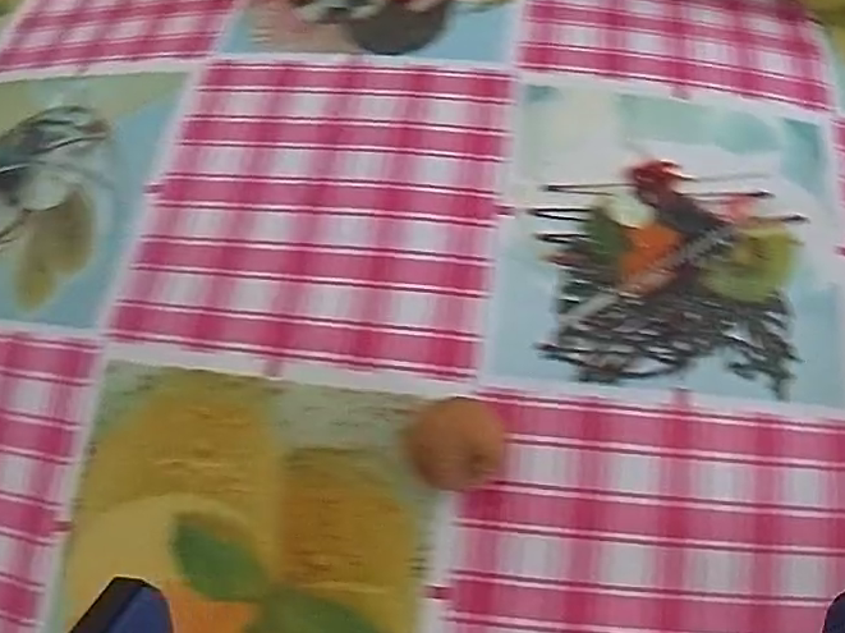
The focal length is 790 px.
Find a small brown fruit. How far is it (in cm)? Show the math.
Pixel: (451, 437)
Endpoints: (410, 456), (505, 432)
Size in the image = sqrt((505 - 410)**2 + (456 - 432)**2) = 98 px
Physical size ~ 2.6 cm
Depth = focal length * physical size / size in the image = 790 * 2.6 / 98 = 21.0 cm
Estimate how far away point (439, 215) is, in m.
0.257
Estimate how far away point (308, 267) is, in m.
0.249
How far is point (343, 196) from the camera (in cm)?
26.0
